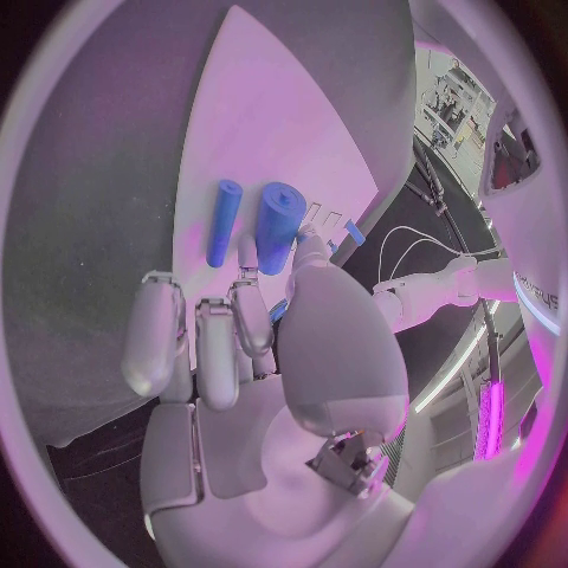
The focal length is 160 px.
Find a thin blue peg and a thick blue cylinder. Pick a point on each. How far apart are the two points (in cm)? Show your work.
Thin blue peg: at (223, 220), depth ≈ 8.7 cm
Thick blue cylinder: at (279, 228), depth ≈ 10.7 cm
Difference across the image ≈ 3.3 cm
Depth difference = 10.7 - 8.7 = 2.0 cm
Distance = √(difference across the image² + depth difference²) = √(3.3² + 2.0²) = 3.9 cm
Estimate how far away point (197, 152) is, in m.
0.063
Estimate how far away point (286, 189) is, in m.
0.107
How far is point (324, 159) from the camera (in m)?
0.127
